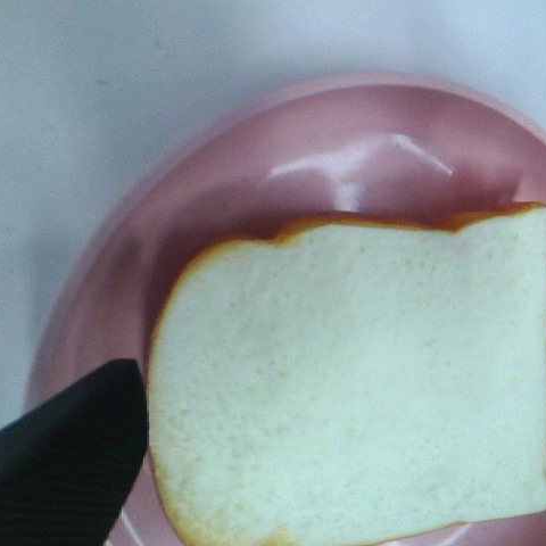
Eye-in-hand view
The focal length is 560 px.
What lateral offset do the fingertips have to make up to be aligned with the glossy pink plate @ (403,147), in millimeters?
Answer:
Right 16mm
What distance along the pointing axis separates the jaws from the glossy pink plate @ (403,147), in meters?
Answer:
0.084m
